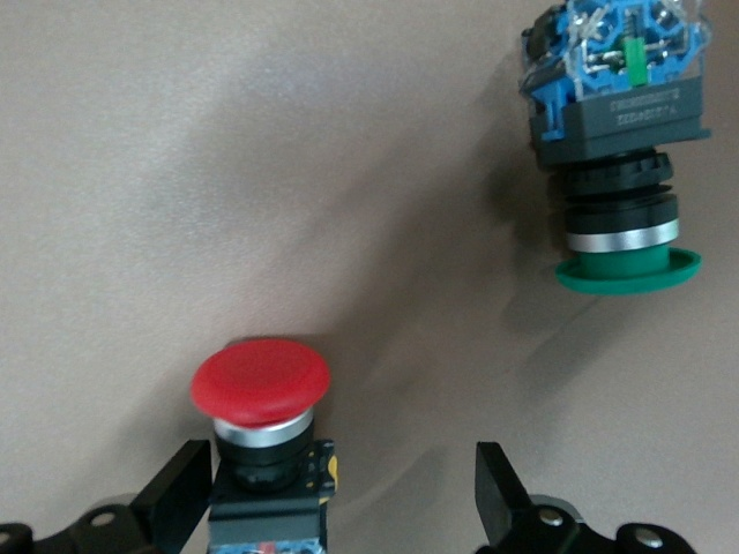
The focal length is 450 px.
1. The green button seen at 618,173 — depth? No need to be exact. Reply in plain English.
From where the picture was taken, the green button seen at 618,173 is about 5 in away.
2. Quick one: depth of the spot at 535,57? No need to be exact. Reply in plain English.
The distance between the lens and the spot at 535,57 is 5 in.
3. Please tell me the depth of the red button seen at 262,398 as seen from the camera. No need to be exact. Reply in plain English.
The distance between the camera and the red button seen at 262,398 comes out to 5 in.
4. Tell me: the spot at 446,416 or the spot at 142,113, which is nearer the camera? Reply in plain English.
In the depth comparison of the spot at 446,416 and the spot at 142,113, the closer one is the spot at 142,113.
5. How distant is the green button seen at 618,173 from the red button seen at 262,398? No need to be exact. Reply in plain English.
The direct distance between the red button seen at 262,398 and the green button seen at 618,173 works out to 4 in.
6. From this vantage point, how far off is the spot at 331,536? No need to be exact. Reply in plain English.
The distance from the camera to the spot at 331,536 is 7 in.
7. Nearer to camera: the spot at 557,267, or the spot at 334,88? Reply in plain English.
Between the spot at 557,267 and the spot at 334,88, the lens is nearest to the spot at 334,88.
